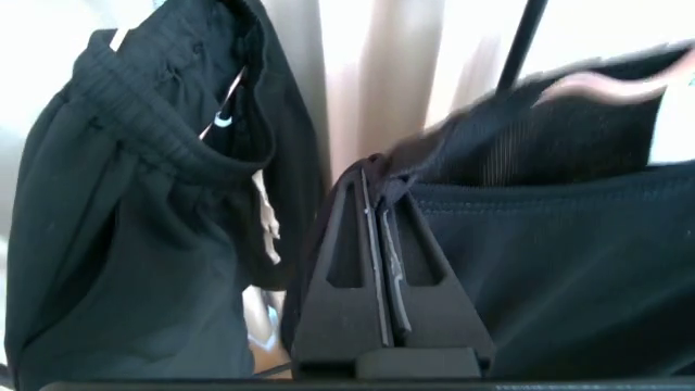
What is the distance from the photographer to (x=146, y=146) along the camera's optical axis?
0.227 meters

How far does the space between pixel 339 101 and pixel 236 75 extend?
0.803ft

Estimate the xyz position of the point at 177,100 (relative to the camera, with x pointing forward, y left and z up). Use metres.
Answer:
(0.291, 0.137, 0.078)

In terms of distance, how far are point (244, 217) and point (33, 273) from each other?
185mm

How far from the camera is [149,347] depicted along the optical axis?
0.808 feet

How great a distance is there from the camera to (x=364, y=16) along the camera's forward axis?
50.3 cm

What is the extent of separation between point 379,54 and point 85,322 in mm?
509

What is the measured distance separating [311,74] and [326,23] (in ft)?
0.278

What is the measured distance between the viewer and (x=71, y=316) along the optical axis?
0.203 meters

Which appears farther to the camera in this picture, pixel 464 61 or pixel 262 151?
pixel 464 61

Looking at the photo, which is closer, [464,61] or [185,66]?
[185,66]

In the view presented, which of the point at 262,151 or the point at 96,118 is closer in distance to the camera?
the point at 96,118

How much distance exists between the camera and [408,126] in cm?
76.1

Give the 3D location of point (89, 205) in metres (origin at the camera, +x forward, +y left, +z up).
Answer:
(0.204, 0.148, -0.006)

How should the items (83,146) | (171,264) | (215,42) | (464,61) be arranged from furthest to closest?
(464,61) > (215,42) > (171,264) > (83,146)

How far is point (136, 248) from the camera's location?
0.764 ft

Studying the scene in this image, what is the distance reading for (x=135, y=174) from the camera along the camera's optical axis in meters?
0.230

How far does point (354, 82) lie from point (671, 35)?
59.3 centimetres

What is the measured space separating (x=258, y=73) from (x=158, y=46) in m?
0.106

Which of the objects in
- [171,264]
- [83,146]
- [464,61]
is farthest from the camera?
[464,61]

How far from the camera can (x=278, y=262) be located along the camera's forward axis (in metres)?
0.466

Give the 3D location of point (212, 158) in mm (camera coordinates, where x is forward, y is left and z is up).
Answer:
(262, 97, 28)

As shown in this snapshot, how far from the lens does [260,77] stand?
36.5cm
